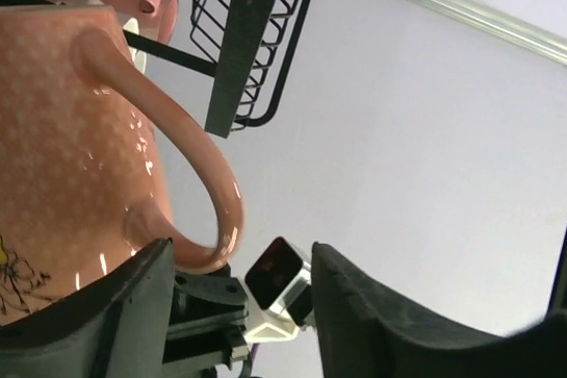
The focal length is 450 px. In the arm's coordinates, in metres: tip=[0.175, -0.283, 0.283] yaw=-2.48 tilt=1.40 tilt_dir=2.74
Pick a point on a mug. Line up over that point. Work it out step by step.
Mug: pixel (46, 144)
Spot straight below the gripper: (44, 188)
Offset right in the picture ≈ 0.014 m
Offset up in the picture ≈ -0.001 m
Picture right, in the arm's axes = (cos(yaw), sin(yaw)) = (cos(-2.48), sin(-2.48)) = (-0.789, -0.614)
Picture up, in the arm's axes = (-sin(yaw), cos(yaw)) = (0.614, -0.789)
Move = offset right × picture right + offset up × picture up = 0.014 × (-0.789, -0.614) + (-0.001) × (0.614, -0.789) = (-0.012, -0.008) m
New position = tip + move = (0.175, -0.283) + (-0.012, -0.008) = (0.163, -0.291) m
Distance to move = √((-0.012)² + (-0.008)²) = 0.014 m
Lined up already (within 0.02 m)? 0.014 < 0.02, so yes
